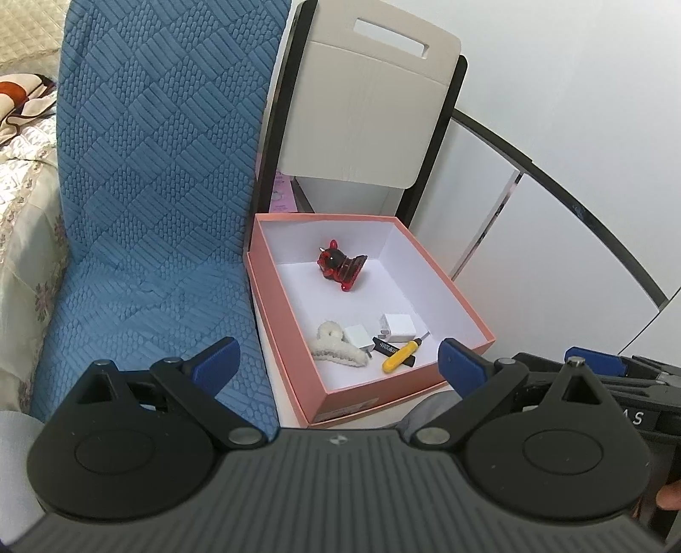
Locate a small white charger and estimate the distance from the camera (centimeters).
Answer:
(359,335), 51.0 centimeters

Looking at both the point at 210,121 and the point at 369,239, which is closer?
the point at 210,121

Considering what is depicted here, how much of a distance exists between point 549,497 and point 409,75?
0.605m

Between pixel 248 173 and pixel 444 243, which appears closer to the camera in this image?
pixel 248 173

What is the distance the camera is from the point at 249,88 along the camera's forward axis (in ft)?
1.333

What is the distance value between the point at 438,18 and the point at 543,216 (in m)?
0.598

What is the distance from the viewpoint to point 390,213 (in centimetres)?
92.5

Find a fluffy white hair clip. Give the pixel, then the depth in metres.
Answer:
(336, 347), 0.475 metres

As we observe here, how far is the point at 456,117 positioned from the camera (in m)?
0.632

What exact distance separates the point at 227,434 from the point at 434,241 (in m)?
0.709

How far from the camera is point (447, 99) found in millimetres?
539

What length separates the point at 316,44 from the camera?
40.0 cm

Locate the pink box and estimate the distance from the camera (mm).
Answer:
(293, 328), 384 mm

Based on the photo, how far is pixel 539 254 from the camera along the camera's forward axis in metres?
0.498

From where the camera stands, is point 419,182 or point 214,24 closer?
point 214,24

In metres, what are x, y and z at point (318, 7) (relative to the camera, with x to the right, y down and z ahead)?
(-0.039, -0.411, 0.357)

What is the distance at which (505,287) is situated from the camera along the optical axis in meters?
0.569

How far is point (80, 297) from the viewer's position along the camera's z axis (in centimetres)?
40.2

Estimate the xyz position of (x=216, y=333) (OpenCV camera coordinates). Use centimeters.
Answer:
(-19.7, 8.9, 46.7)

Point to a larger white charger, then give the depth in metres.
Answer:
[397, 328], 0.547 metres

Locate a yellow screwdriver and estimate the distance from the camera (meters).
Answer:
(400, 356), 0.499 meters

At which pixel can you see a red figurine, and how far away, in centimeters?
(341, 266), 60.5 centimeters

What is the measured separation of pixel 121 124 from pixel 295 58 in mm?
289
